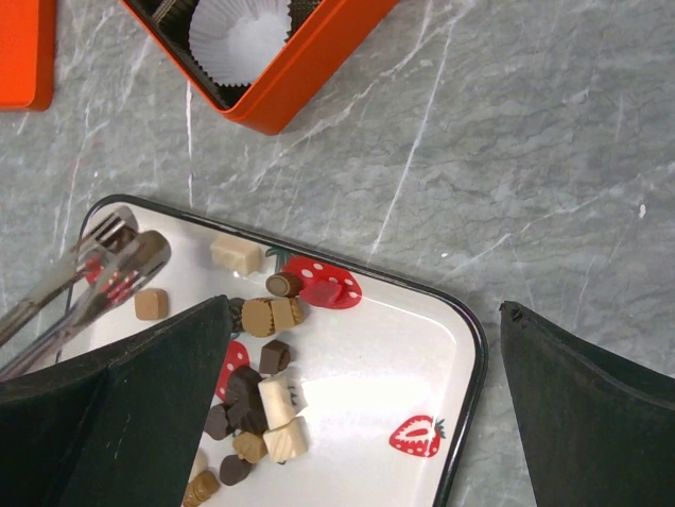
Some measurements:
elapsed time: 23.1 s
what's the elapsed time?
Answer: 23.1 s
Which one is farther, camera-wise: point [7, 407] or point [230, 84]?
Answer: Point [230, 84].
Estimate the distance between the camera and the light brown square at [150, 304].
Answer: 39.9 cm.
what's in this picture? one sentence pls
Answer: A gripper with dark fingers is over a white, strawberry-patterned tray of chocolates on a grey marbled surface, with metal tongs at the left and an orange box at the top.
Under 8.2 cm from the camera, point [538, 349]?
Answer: No.
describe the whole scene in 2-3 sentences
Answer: A white tray with a dark rim and strawberry prints holds a pile of chocolate-like pieces in dark brown, light brown and cream. Metal tongs reach in from the left, and two dark gripper fingers show at the bottom corners. Above the tray, on a grey veined surface, is an open orange container with a white paper cup inside, plus another orange piece in the top left corner.
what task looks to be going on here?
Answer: Probably moving chocolates from the tray into the orange box with tongs.
